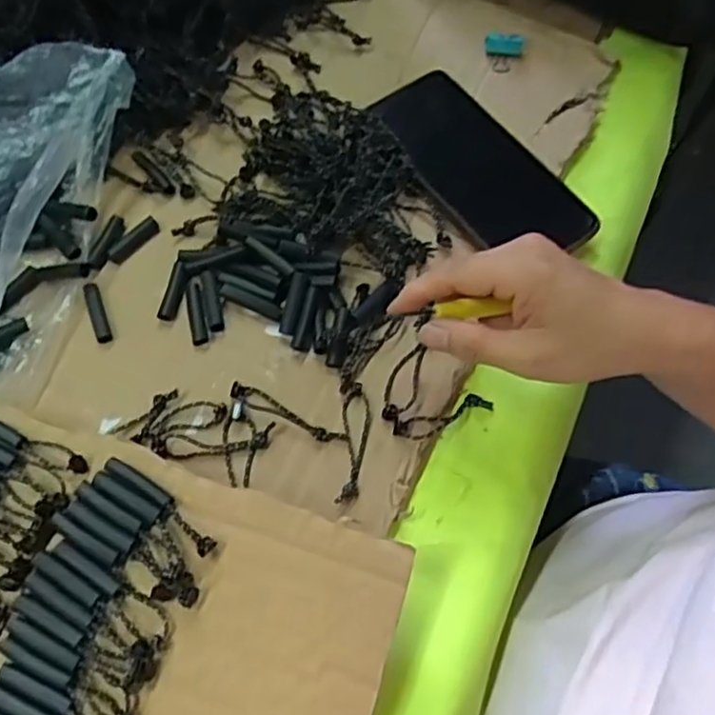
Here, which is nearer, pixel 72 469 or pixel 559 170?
pixel 72 469

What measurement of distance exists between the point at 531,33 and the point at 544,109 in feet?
0.232

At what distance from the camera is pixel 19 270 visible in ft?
1.296

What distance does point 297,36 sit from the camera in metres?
0.481

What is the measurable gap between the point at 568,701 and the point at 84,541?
0.239m

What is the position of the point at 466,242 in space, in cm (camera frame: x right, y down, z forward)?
(6.8, -7.2, 42.0)

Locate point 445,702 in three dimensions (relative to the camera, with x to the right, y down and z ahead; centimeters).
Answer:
(4.2, 16.8, 32.9)

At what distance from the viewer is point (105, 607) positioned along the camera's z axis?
12.04 inches

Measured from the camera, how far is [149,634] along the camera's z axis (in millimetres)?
304

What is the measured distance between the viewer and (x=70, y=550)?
1.023 feet

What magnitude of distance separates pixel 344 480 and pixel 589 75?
349 mm

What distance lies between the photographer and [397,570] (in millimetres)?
315

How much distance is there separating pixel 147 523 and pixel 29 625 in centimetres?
6.8

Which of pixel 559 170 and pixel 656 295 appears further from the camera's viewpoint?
pixel 559 170

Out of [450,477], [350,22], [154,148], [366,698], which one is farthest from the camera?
[350,22]

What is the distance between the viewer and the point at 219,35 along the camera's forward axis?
470 millimetres

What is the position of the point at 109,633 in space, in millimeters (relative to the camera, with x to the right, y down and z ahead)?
(-115, 127, 303)

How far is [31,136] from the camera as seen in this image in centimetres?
37.1

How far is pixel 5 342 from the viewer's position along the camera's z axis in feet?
1.204

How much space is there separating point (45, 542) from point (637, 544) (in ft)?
1.007

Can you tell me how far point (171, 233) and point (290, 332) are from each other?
10.0 cm

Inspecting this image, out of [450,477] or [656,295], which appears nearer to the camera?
[656,295]

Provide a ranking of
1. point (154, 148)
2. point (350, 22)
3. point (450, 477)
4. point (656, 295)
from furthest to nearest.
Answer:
point (350, 22)
point (154, 148)
point (450, 477)
point (656, 295)
